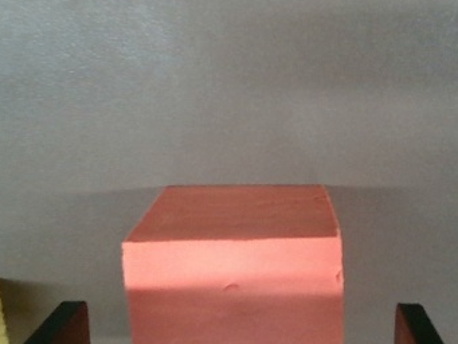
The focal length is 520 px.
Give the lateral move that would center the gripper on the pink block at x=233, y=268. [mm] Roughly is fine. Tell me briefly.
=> Probably 1 mm left.
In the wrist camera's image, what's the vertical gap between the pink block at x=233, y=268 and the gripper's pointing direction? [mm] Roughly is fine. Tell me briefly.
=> Should be 28 mm up.
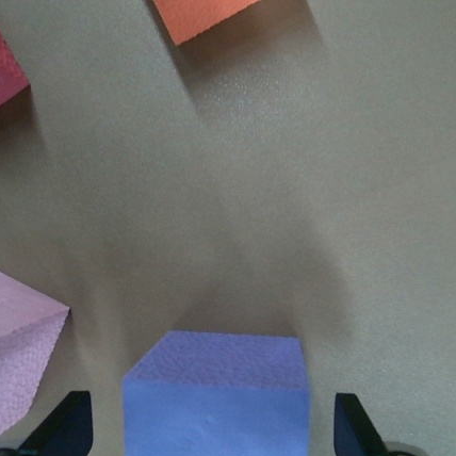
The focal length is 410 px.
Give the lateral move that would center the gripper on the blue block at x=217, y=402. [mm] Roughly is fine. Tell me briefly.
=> Probably 4 mm right.
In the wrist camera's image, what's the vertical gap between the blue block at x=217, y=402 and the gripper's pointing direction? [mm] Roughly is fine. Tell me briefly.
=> Should be 23 mm up.
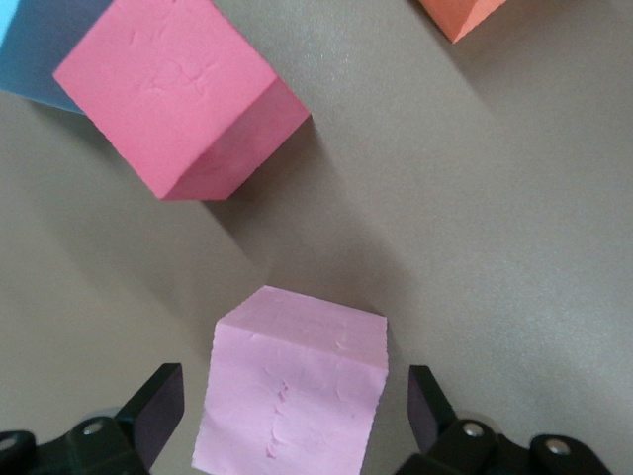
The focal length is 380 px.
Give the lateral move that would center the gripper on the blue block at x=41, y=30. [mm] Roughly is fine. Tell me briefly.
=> Probably 95 mm left.
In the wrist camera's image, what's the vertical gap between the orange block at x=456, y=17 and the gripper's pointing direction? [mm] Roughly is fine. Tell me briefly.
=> Should be 151 mm up.
